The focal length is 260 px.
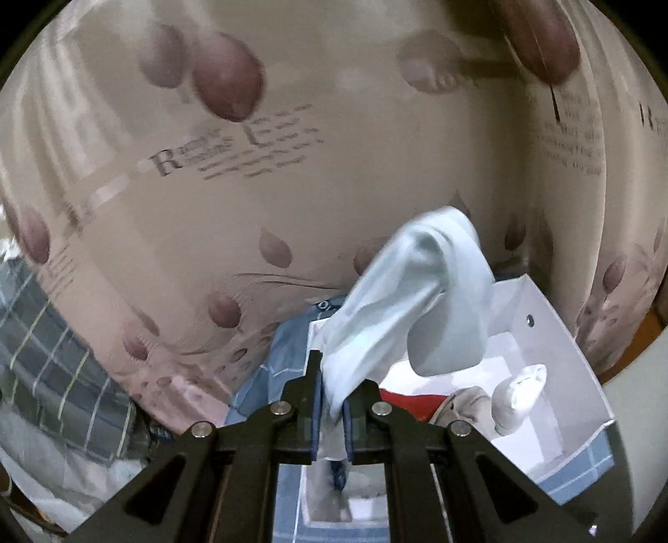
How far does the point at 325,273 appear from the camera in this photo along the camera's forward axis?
447mm

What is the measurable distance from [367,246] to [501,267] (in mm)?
277

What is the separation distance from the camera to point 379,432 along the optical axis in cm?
6.9

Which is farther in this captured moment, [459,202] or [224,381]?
[224,381]

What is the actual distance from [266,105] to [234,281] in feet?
0.957

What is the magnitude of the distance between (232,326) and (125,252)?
24.8 centimetres

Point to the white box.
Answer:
[555, 334]

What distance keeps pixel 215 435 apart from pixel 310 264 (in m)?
0.376

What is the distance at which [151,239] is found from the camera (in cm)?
33.0

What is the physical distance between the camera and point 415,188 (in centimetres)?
31.1

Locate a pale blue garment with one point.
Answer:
[422, 309]

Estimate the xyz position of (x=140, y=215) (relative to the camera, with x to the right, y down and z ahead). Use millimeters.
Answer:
(-292, -111, 304)

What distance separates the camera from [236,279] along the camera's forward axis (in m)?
0.427

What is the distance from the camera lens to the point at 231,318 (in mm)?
458

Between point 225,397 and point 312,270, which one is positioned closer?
point 312,270

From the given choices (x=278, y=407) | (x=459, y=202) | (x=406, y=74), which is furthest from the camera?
(x=459, y=202)

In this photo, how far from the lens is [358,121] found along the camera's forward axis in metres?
0.248

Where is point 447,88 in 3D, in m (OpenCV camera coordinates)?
(0.129, -0.220, 0.198)

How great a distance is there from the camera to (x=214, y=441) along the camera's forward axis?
61mm
